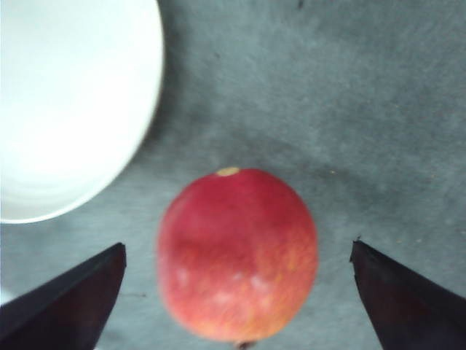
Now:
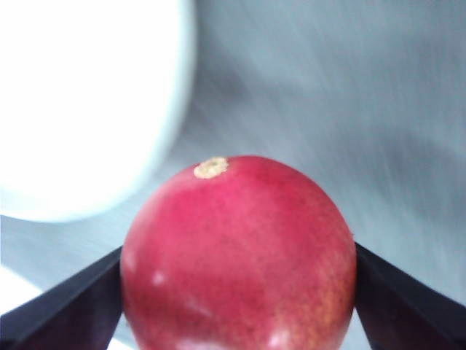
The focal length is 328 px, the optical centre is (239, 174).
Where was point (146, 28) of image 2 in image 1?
[122, 57]
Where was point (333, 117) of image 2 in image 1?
[278, 119]
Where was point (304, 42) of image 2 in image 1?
[249, 61]
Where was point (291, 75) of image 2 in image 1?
[241, 87]
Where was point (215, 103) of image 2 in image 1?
[181, 114]
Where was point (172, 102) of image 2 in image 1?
[143, 113]
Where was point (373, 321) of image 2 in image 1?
on the gripper
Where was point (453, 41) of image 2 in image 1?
[365, 51]
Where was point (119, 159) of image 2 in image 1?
[98, 166]
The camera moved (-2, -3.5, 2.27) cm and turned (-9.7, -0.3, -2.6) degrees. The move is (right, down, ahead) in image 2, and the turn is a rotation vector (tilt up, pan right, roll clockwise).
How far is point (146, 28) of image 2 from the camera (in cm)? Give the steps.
In image 1: (122, 57)
Lens distortion: small
With the camera's turn undone = (122, 57) rotated by (9.7, 0.3, 2.6) degrees = (122, -16)
Parallax in y = -16 - 28 = -44 px
Pixels from centre = -16 - 174 = -190 px
Depth = (focal length * move down - pixels from centre * move ahead) / parallax = (328 * (-3.5) - (-190) * 2.27) / (-44) = (-1148 - (-431.3)) / (-44) = -716.7 / (-44) = 16.3 cm
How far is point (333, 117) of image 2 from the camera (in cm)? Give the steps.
In image 1: (278, 119)
Lens distortion: small
With the camera's turn undone = (278, 119) rotated by (9.7, 0.3, 2.6) degrees = (285, 62)
Parallax in y = 62 - 117 = -55 px
Pixels from centre = 62 - 174 = -112 px
Depth = (focal length * move down - pixels from centre * move ahead) / parallax = (328 * (-3.5) - (-112) * 2.27) / (-55) = (-1148 - (-254.24)) / (-55) = -893.76 / (-55) = 16.3 cm
